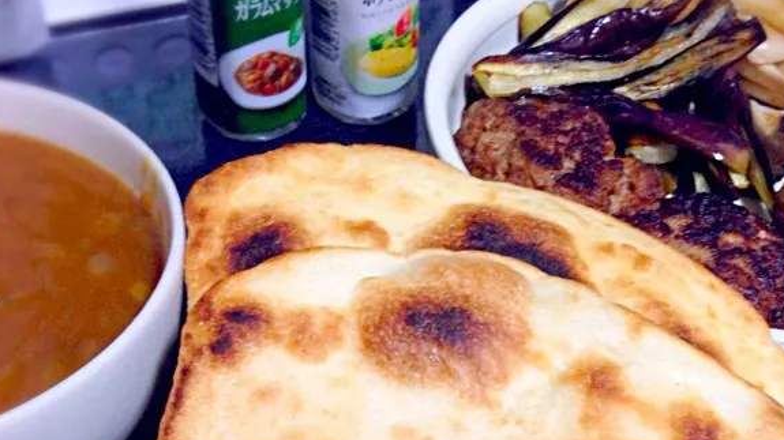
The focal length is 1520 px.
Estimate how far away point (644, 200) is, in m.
0.446
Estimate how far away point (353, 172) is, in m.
0.418
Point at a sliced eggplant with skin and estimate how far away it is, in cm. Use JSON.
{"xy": [597, 70], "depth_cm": 49.0}
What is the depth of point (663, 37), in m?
0.507
